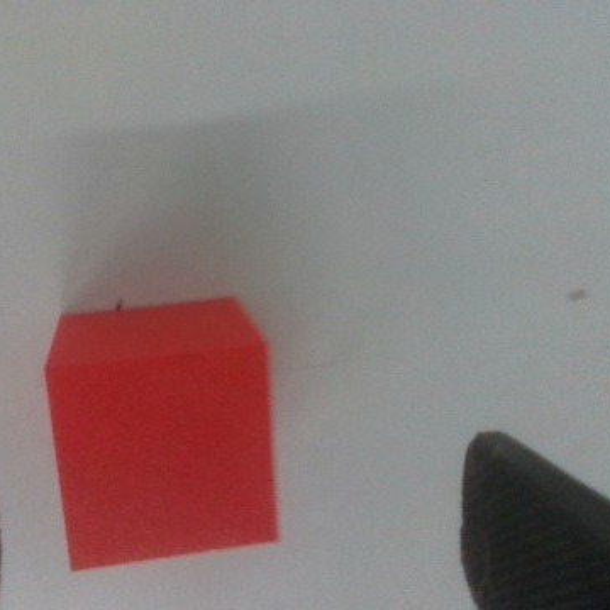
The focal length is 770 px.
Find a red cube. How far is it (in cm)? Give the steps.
Location: (155, 370)
Edges: (56, 443), (269, 416)
Size in the image = sqrt((269 - 56)^2 + (443 - 416)^2) = 215 px
True size: about 4.6 cm
Depth = focal length * true size / size in the image = 770 * 4.6 / 215 = 16.5 cm
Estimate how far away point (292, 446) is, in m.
0.227
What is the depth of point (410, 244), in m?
0.224
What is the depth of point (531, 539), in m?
0.096
